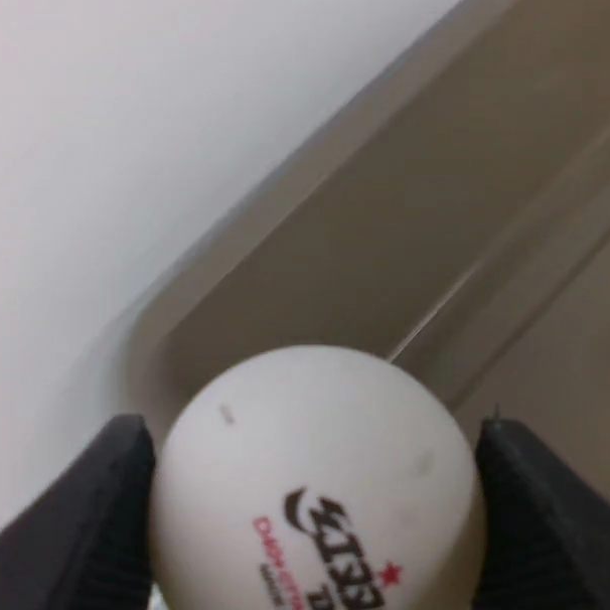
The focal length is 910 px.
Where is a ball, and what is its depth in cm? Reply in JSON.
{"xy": [316, 505], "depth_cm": 9.7}
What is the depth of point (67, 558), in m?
0.082
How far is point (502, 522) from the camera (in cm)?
10.0
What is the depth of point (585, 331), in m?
0.340
